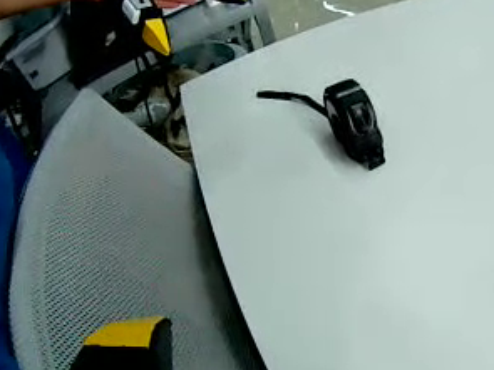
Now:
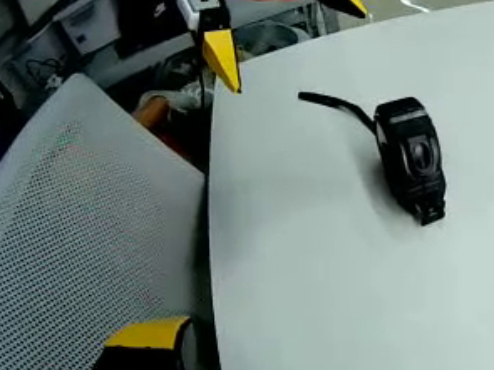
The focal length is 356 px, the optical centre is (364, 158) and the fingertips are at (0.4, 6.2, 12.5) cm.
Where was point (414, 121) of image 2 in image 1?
[353, 94]
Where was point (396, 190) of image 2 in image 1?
[347, 148]
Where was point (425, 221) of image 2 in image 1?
[371, 166]
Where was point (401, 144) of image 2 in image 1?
[346, 112]
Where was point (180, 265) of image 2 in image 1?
[187, 244]
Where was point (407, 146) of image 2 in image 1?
[351, 112]
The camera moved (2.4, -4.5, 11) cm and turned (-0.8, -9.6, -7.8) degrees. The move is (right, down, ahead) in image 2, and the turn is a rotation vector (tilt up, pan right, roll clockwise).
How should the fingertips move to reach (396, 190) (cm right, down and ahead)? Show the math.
Same point in image 1: (347, 148)
Lens distortion: small
Corrected for the turn = (347, 148) rotated by (0.8, 9.6, 7.8) degrees = (409, 145)
Shift in y = 145 - 190 = -45 px
Pixels from centre = 145 - 158 = -13 px
Depth = (focal length × move down - pixels from centre × move ahead) / shift = (356 × (-4.5) - (-13) × 11) / (-45) = (-1602 - (-143)) / (-45) = -1459 / (-45) = 32.4 cm
Right of the camera = (x - centre x) × depth / focal length = (396 - 364) × 32.4 / 356 = 2.9 cm
Down from the camera = (y - centre y) × depth / focal length = (190 - 158) × 32.4 / 356 = 2.9 cm
Offset = (right, down, depth) - fingertips = (2.9, 2.9, 32.4) - (0.4, 6.2, 12.5) = (2.5, -3.3, 19.9) cm
Between the fingers? no
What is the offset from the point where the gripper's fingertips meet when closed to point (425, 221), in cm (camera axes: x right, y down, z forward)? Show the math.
Same point in image 1: (371, 166)
Lens distortion: small
Corrected for the turn = (371, 166) rotated by (0.8, 9.6, 7.8) degrees = (430, 166)
Shift in y = 166 - 221 = -55 px
Pixels from centre = 166 - 158 = 8 px
Depth = (focal length × move down - pixels from centre × move ahead) / shift = (356 × (-4.5) - 8 × 11) / (-55) = (-1602 - 88) / (-55) = -1690 / (-55) = 30.7 cm
Right of the camera ≈ 5.4 cm
Down from the camera ≈ 5.5 cm
Offset = (right, down, depth) - fingertips = (5.4, 5.5, 30.7) - (0.4, 6.2, 12.5) = (5.0, -0.7, 18.2) cm
Between the fingers? no
